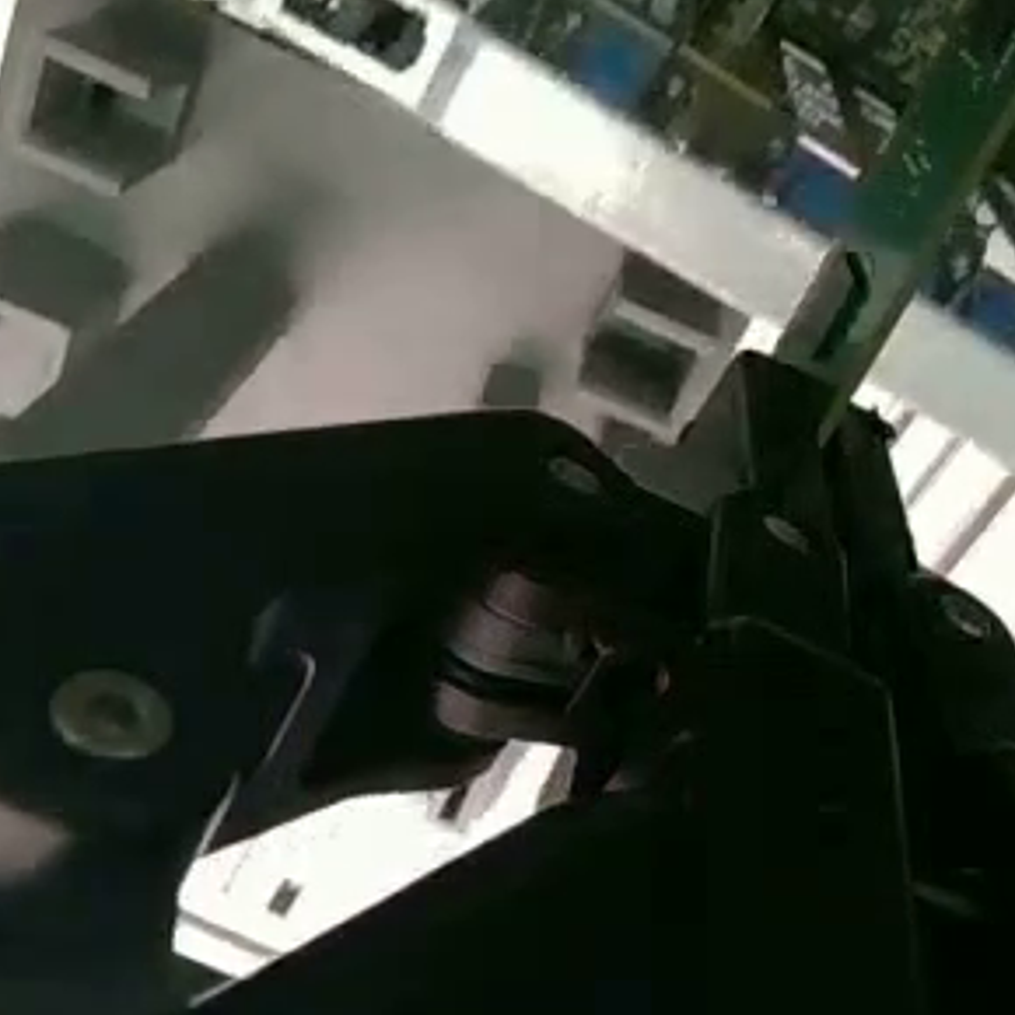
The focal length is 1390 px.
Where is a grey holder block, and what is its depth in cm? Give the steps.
Position in the image: (113, 85)
Endpoints: (33, 74), (185, 118)
Apparent span = √((185 - 33)² + (118 - 74)²) = 158 px
Real span ≈ 3.6 cm
Distance from the camera = focal length · real span / apparent span = 1390 · 3.6 / 158 = 31.7 cm
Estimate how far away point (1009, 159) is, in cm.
35.3
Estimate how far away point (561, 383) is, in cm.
39.7
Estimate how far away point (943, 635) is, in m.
0.13
